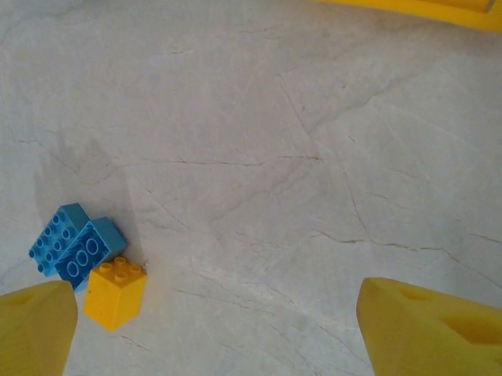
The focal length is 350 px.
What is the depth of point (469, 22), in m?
0.15
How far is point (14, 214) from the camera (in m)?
0.36
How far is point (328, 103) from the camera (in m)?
0.21
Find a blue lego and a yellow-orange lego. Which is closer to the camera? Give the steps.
Blue lego: pixel (71, 218), depth ≈ 29.7 cm
Yellow-orange lego: pixel (117, 282), depth ≈ 26.2 cm
Compare the depths: 26.2 < 29.7
Closer: yellow-orange lego
